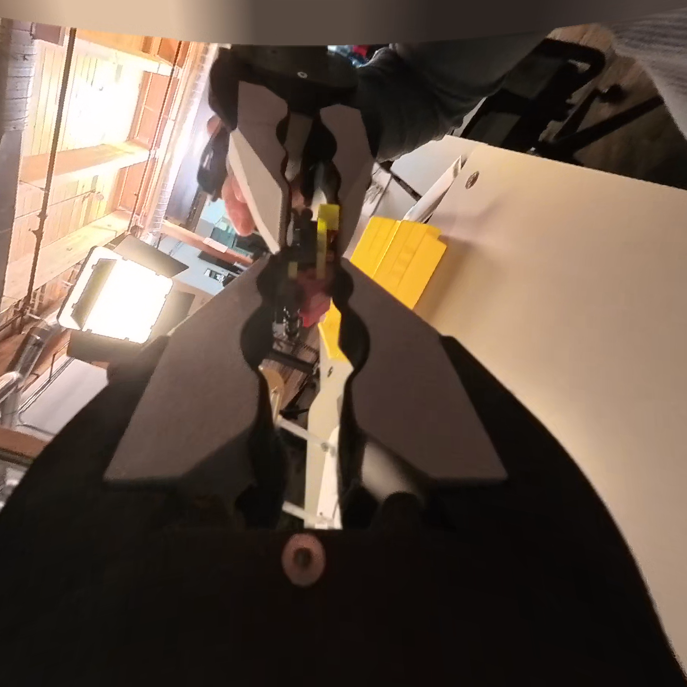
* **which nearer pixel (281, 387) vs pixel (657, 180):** pixel (281, 387)
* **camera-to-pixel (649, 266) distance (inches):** 13.5
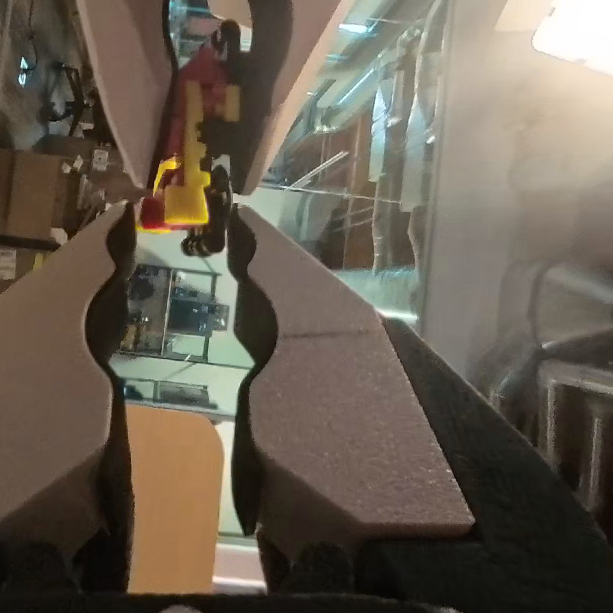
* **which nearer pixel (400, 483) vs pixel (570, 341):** pixel (400, 483)
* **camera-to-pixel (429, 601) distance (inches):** 2.5
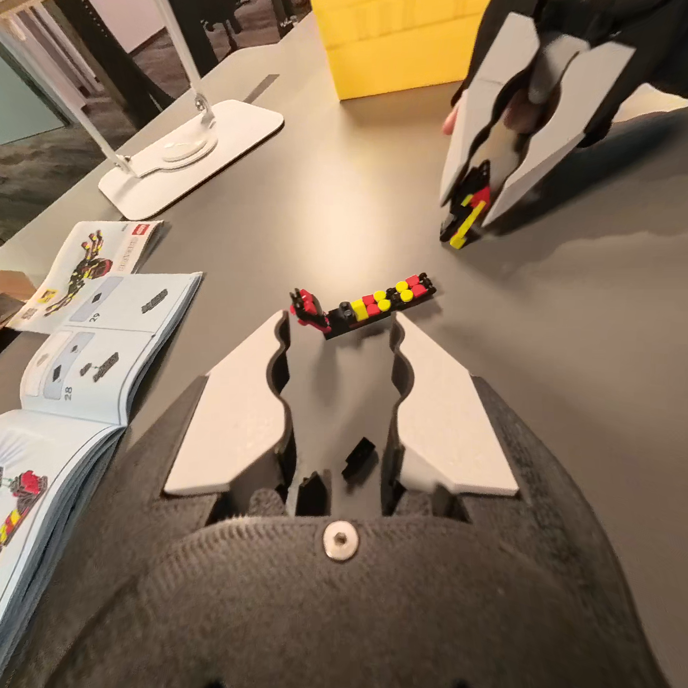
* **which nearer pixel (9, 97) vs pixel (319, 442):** pixel (319, 442)
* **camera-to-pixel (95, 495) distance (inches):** 6.9
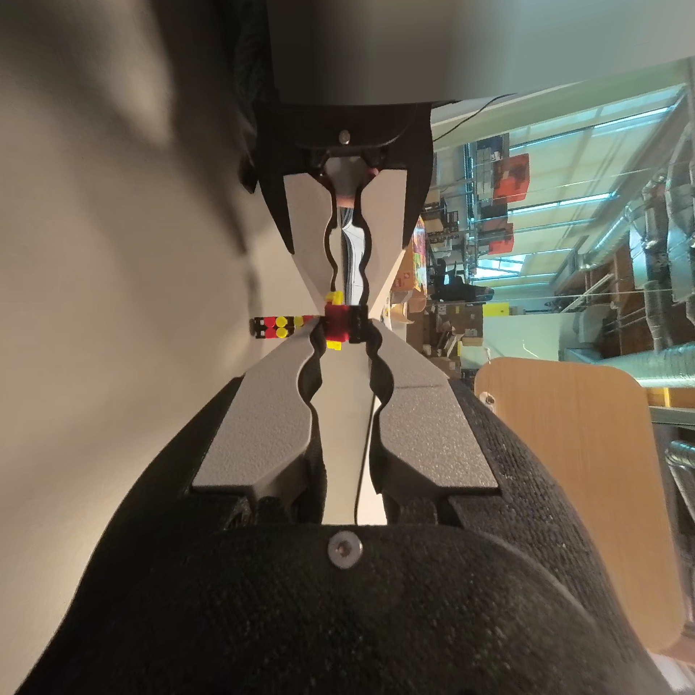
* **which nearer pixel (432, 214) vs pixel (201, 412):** pixel (201, 412)
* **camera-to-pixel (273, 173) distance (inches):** 6.1
